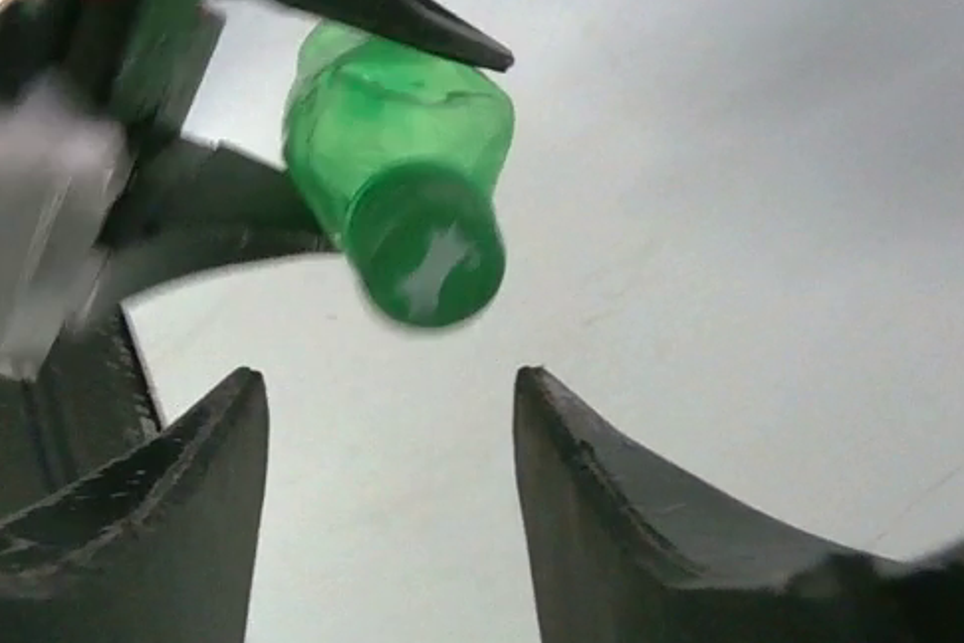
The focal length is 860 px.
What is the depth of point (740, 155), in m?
0.45
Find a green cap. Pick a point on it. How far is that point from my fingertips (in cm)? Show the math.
Where the fingertips would meet: at (387, 384), depth ≈ 14.9 cm
Green cap: at (423, 239), depth ≈ 16.4 cm
Forward = object depth - fingertip depth = 16.4 - 14.9 = 1.5 cm
Right of the fingertips ≈ 0.7 cm
Down from the fingertips ≈ -2.6 cm
Straight-line distance = √(forward² + right² + down²) = √(1.5² + 0.7² + (-2.6)²) = 3.1 cm
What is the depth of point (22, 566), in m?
0.07
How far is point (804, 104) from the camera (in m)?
0.45
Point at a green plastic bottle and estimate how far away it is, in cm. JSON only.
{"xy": [399, 116], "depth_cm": 19.9}
